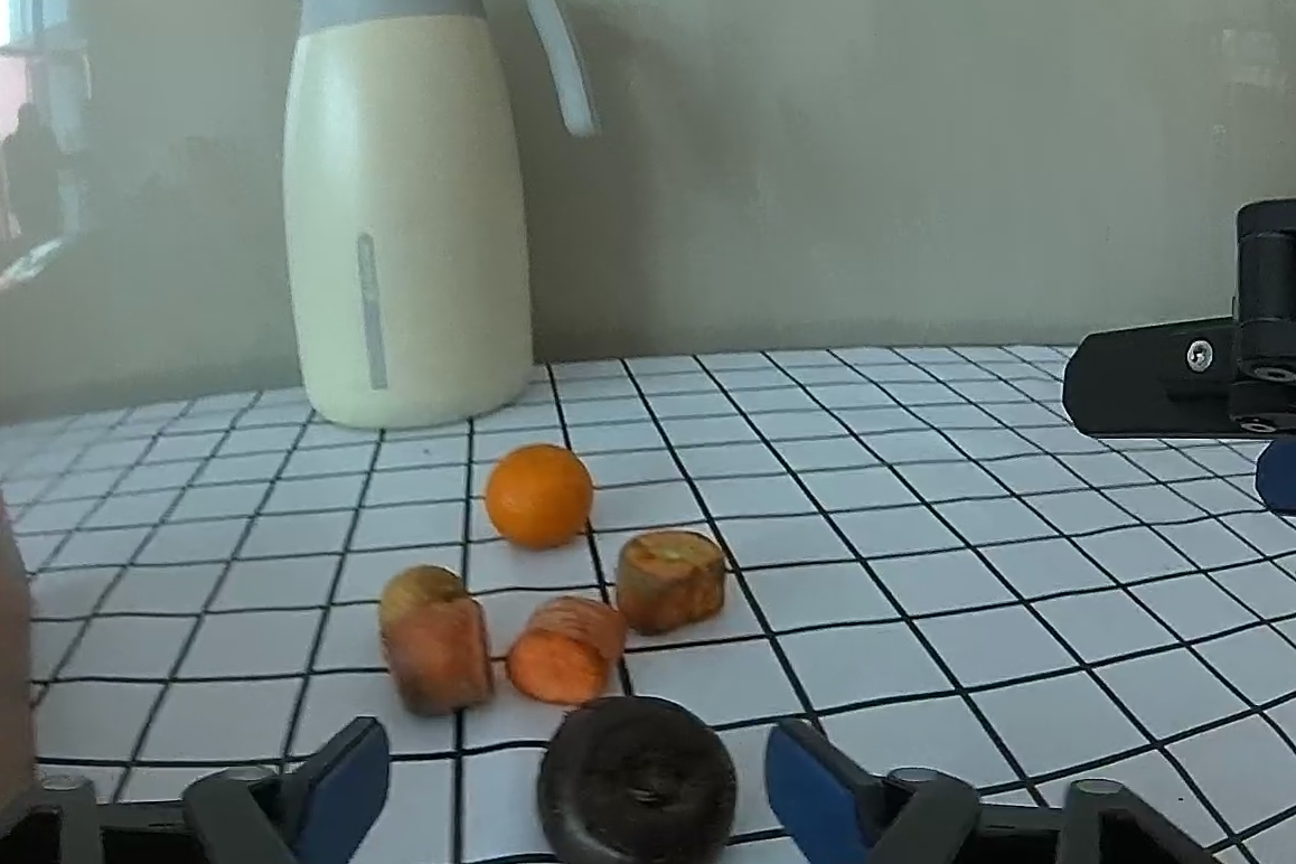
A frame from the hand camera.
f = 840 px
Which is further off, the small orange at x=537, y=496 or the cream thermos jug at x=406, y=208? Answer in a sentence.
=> Depth comparison of the small orange at x=537, y=496 and the cream thermos jug at x=406, y=208: the farther is the cream thermos jug.
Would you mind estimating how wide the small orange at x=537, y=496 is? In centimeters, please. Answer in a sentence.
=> The breadth of the small orange at x=537, y=496 is about 4.0 centimeters.
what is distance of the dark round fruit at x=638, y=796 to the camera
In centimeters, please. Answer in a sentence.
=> Along the camera's viewing axis, the dark round fruit at x=638, y=796 is 16.1 centimeters out.
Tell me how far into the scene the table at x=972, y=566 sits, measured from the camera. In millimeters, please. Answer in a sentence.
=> Measured from the camera, the table at x=972, y=566 is 278 millimeters away.
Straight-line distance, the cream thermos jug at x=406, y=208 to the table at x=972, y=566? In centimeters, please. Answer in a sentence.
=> Going straight from the cream thermos jug at x=406, y=208 to the table at x=972, y=566 covers 29.9 centimeters.
